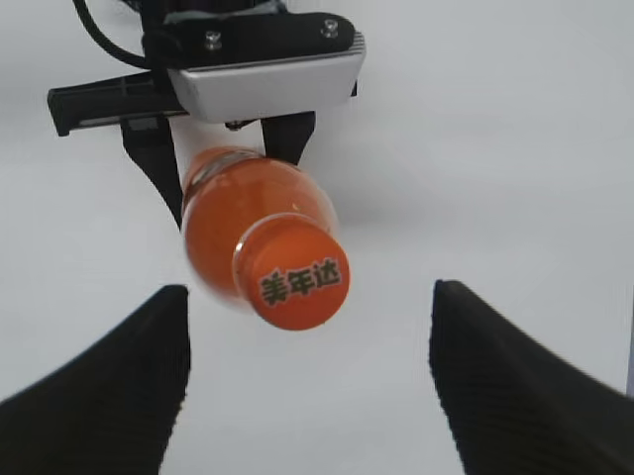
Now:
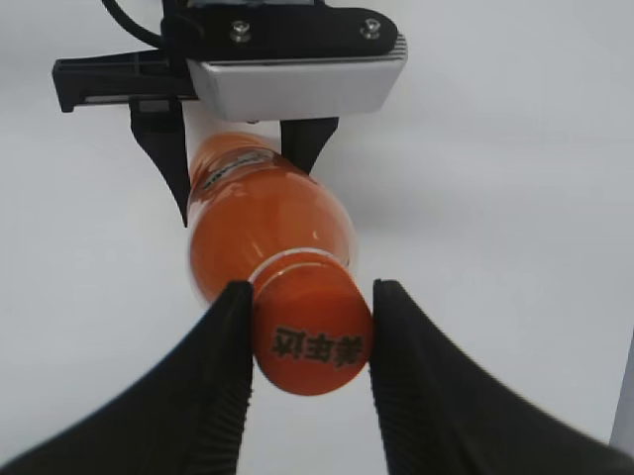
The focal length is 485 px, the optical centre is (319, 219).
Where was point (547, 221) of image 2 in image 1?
[530, 205]
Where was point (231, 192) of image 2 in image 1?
[216, 183]
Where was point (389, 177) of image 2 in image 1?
[374, 176]
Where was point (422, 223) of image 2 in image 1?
[410, 217]
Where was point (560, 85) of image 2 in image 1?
[527, 75]
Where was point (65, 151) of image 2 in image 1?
[65, 178]
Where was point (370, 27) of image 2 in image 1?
[329, 27]
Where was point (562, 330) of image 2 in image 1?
[558, 310]
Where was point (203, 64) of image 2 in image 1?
[182, 72]
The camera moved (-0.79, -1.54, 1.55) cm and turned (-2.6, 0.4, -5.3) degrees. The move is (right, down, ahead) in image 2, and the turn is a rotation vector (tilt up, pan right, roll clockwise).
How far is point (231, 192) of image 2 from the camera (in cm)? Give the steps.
Same point in image 1: (216, 183)
Lens distortion: small
Corrected for the turn = (216, 183) rotated by (2.6, -0.4, 5.3) degrees = (217, 151)
Disparity in y = 151 - 192 = -41 px
Pixels from centre = 151 - 219 = -68 px
Depth = (focal length * move down - pixels from centre * move ahead) / disparity = (485 * (-1.54) - (-68) * 1.55) / (-41) = (-746.9 - (-105.4)) / (-41) = -641.5 / (-41) = 15.6 cm
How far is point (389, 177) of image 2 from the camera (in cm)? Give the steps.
Same point in image 1: (374, 176)
Lens distortion: small
Corrected for the turn = (374, 176) rotated by (2.6, -0.4, 5.3) degrees = (376, 159)
Disparity in y = 159 - 177 = -18 px
Pixels from centre = 159 - 219 = -60 px
Depth = (focal length * move down - pixels from centre * move ahead) / disparity = (485 * (-1.54) - (-60) * 1.55) / (-18) = (-746.9 - (-93)) / (-18) = -653.9 / (-18) = 36.3 cm
